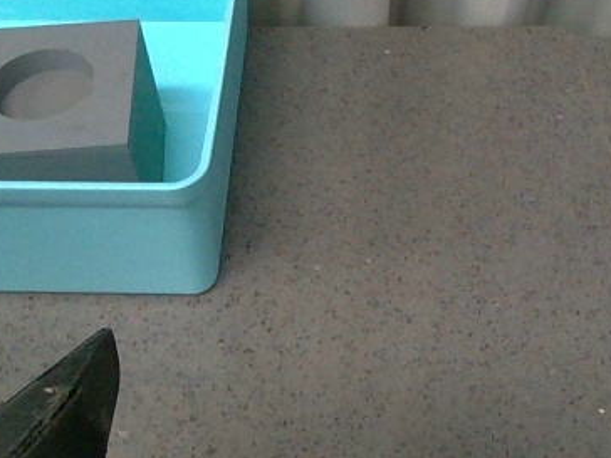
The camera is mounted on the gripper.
My fingers vs the box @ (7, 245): how far apart, left to right? Use cm. Round it. Number only. Count right as positive.
-15
Give the along-axis distance from the fingertip plane to the box. Use cm. Round it. Number only.
17
